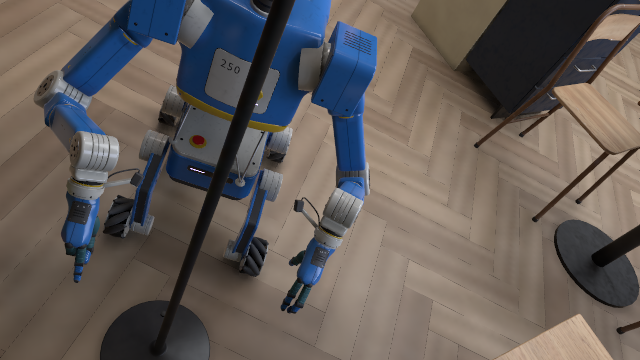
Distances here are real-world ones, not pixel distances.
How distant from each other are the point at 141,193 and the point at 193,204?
1.003ft

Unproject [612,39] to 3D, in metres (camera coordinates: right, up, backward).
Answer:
(1.266, 0.608, -2.105)

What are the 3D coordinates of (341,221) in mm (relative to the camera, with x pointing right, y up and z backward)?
(46, -89, -1046)

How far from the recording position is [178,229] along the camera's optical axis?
5.057 feet

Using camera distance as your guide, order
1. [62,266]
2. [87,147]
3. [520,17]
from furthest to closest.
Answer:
[520,17]
[62,266]
[87,147]

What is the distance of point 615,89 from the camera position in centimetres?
351.3

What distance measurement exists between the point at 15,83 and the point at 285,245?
1.064 meters

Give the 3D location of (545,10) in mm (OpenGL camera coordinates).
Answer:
(1066, 801, -2300)

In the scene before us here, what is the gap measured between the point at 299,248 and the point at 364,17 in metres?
1.653

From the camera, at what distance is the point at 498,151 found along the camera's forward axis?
2475 mm

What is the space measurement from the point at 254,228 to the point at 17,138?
0.819 metres

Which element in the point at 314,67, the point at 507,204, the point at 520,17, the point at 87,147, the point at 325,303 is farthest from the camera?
the point at 520,17

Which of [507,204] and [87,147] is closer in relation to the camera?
[87,147]

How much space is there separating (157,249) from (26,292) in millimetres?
352

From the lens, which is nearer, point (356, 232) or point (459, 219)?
point (356, 232)

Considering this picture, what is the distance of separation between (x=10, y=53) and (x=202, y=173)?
948mm

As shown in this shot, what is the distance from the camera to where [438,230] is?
1.971m

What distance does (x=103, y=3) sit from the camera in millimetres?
2046

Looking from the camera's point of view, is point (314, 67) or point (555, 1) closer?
point (314, 67)

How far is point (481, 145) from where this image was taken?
2451 mm

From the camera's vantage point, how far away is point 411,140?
2.263 m

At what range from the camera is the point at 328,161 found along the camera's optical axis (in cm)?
197.6

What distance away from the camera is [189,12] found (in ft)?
3.429
